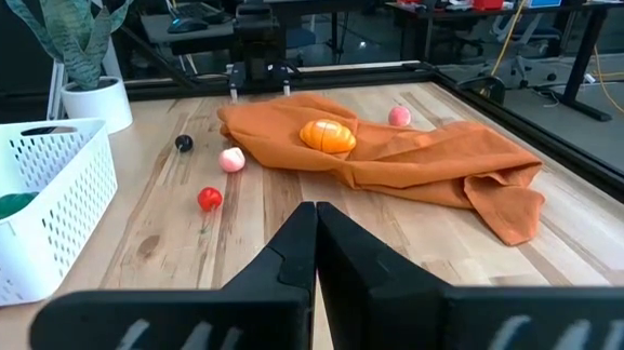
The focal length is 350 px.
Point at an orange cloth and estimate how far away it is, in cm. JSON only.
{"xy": [455, 165], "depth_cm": 36.2}
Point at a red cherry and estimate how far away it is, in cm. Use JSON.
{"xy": [210, 199], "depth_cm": 37.6}
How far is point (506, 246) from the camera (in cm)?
31.0
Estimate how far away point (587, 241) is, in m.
0.31
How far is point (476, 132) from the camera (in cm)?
41.6
